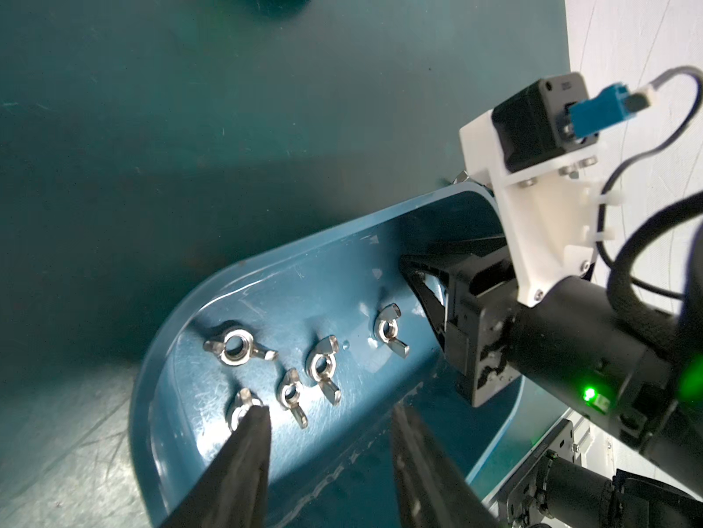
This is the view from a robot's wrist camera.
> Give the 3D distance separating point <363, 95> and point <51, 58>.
That's roughly 18.0 centimeters.
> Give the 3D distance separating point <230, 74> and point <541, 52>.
That's roughly 48.9 centimeters.
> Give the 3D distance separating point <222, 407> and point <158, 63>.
That's roughly 17.1 centimeters.
